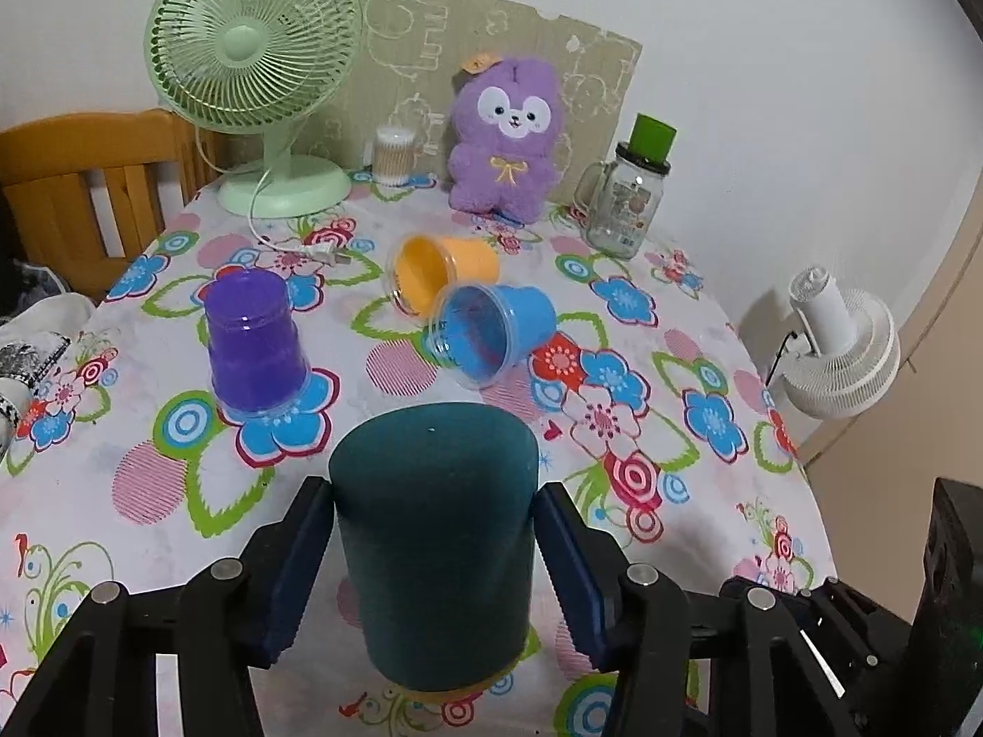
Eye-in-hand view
On a mirror-reversed display of this view, which side of the dark teal cup at (432, 485) would the green fan show up on, left or right?
right
Moving the orange cup at (424, 265) and the dark teal cup at (432, 485) only sideways so that one eclipses the other as seen from the camera, which gets eclipsed, the orange cup at (424, 265) or the dark teal cup at (432, 485)?
the orange cup
Scanning the photo from top to bottom, which of the purple cup at (259, 367) or the dark teal cup at (432, 485) would you reach last?
the dark teal cup
Suppose a person claims the purple cup at (259, 367) is farther from the lens than the dark teal cup at (432, 485). Is that person right or wrong?
right
If the photo were read like a map with north at the top, which of the green fan or the blue cup at (486, 329) would be further south?
the blue cup
If the green fan is to end up where the dark teal cup at (432, 485) is now, must it go left or right in the camera view?
right
